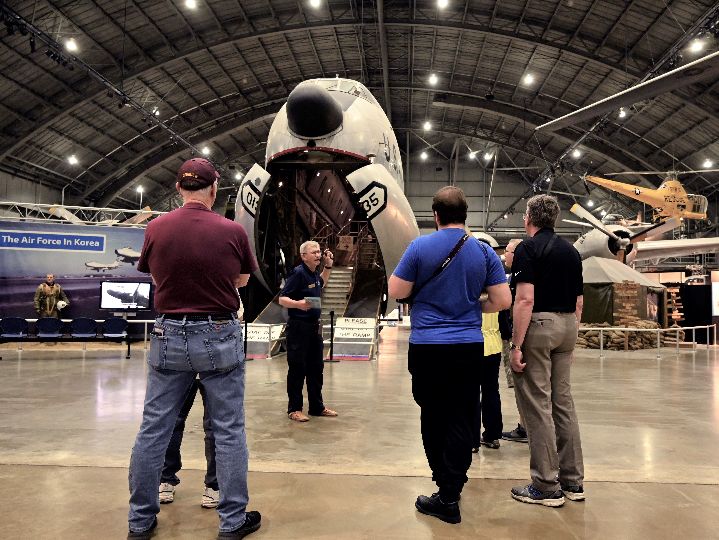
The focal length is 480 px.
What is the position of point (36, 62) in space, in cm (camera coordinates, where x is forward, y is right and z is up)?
(1883, -1227, 792)

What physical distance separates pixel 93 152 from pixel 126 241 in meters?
15.4

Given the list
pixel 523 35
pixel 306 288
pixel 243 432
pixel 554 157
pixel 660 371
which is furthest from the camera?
pixel 554 157

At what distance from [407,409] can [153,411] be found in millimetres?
3353

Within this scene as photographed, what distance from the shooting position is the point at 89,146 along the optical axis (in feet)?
81.7

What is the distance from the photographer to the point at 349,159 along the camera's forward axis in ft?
34.0

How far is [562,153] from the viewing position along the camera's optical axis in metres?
27.1

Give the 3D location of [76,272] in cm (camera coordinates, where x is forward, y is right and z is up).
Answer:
(1283, -734, -7)

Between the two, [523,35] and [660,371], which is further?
[523,35]

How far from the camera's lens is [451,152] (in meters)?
33.0

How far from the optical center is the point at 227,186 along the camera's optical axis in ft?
114

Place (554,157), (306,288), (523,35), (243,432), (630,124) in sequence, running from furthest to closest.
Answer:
1. (554,157)
2. (630,124)
3. (523,35)
4. (306,288)
5. (243,432)

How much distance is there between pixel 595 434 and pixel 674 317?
14.6m

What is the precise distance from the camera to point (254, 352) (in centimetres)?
957

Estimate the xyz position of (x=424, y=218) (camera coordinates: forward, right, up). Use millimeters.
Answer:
(33579, 4666, 3681)

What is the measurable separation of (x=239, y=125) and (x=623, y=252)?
19571 mm

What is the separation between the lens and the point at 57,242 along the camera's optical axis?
12802 millimetres

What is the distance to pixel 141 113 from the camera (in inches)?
858

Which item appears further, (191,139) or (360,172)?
(191,139)

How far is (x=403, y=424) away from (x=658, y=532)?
8.10 feet

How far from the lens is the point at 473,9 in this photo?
755 inches

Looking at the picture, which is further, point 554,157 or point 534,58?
point 554,157

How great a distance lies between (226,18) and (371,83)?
7952 mm
